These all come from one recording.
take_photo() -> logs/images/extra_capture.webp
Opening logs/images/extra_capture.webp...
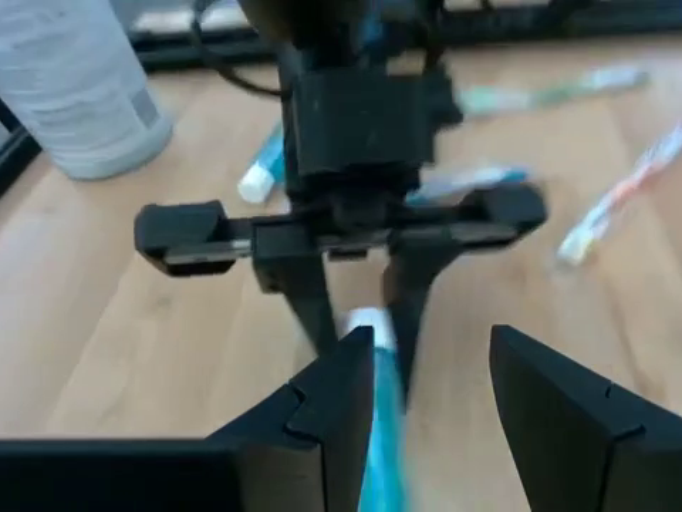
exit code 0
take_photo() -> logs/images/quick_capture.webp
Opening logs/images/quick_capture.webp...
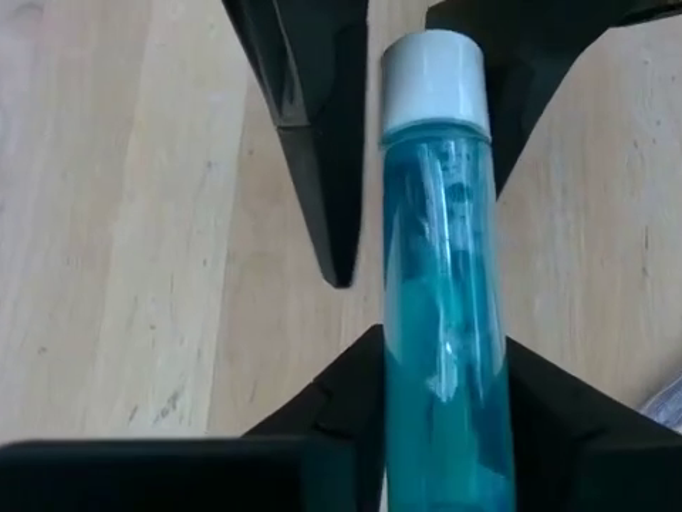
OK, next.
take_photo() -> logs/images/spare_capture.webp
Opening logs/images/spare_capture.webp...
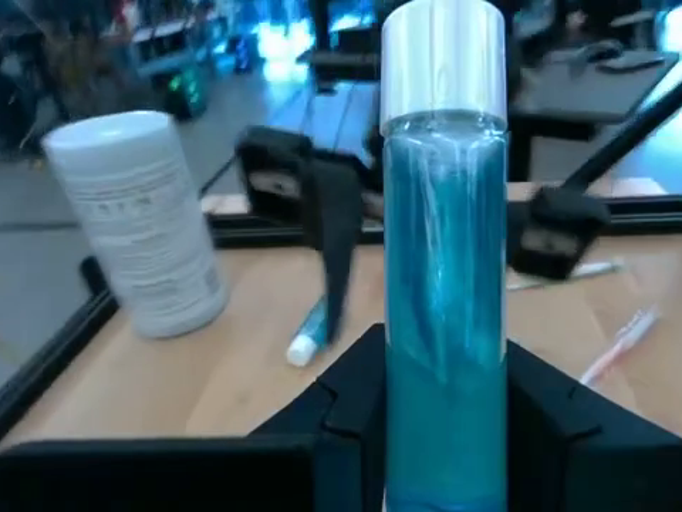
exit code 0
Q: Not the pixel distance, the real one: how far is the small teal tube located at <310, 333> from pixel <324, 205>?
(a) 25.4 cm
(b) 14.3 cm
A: a
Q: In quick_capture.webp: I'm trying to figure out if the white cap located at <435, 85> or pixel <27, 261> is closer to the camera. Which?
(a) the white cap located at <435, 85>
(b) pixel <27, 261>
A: a
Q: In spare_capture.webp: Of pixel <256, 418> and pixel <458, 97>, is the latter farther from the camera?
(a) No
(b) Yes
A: a
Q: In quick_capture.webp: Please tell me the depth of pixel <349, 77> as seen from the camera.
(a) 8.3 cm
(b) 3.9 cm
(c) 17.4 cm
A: a
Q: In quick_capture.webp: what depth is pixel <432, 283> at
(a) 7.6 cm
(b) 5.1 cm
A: a
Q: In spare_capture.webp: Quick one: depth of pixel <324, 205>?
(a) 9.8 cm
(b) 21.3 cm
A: b
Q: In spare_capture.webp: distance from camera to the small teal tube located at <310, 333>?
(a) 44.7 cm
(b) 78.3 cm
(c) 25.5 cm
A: a
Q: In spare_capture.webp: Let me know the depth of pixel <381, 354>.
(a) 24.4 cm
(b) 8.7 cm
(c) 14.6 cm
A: b
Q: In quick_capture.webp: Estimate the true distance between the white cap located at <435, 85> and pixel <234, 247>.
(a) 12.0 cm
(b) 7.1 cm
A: a
